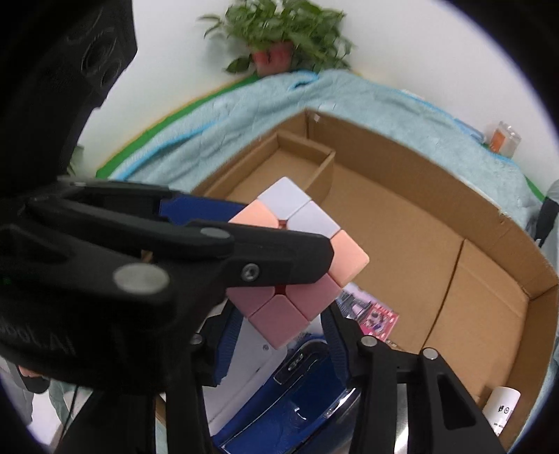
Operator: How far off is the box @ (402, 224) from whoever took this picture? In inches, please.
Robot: The box @ (402, 224) sits about 9.2 inches away.
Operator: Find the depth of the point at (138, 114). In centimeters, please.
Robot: 47.4 centimeters, roughly.
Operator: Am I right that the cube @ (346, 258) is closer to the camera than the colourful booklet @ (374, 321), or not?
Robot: yes
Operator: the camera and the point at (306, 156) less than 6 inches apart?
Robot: no
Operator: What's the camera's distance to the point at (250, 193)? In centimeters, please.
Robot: Maybe 21.6 centimeters.
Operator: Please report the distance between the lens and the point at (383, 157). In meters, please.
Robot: Close to 0.231 meters.
